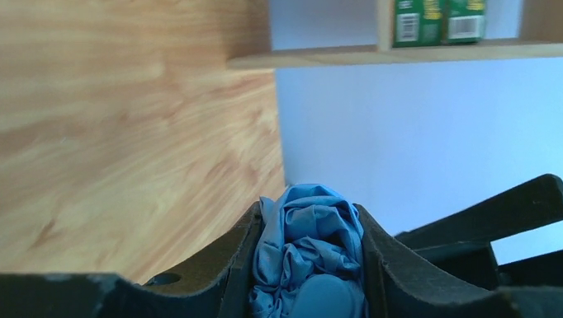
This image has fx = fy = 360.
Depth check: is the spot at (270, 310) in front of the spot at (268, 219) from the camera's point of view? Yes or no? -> Yes.
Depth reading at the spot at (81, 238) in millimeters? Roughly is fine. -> Approximately 270 mm.
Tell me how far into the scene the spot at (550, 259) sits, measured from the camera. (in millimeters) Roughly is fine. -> Its depth is about 171 mm.
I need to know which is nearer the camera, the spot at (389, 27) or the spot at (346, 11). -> Should be the spot at (389, 27).
